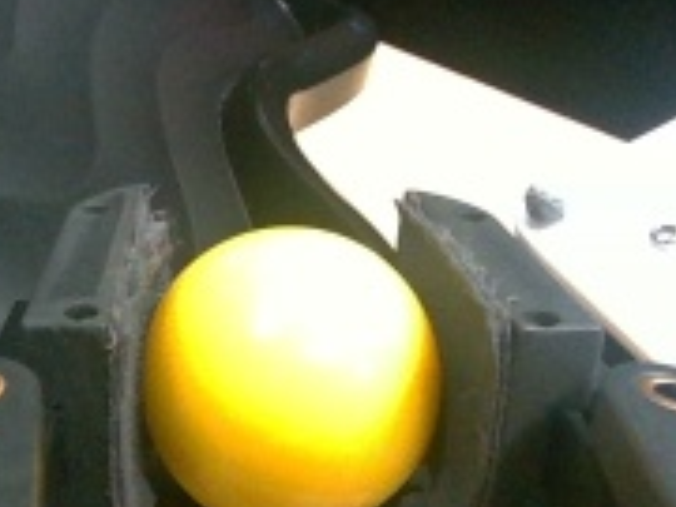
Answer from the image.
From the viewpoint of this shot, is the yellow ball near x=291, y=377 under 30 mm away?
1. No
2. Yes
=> 1.
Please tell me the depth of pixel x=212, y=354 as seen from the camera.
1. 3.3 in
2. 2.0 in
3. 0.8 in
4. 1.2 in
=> 1.
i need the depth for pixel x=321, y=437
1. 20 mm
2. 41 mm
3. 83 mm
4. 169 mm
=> 3.
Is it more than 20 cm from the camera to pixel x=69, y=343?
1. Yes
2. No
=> 2.
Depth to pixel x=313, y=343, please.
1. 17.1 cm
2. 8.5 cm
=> 2.
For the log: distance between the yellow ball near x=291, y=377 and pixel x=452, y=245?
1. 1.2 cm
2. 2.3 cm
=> 2.
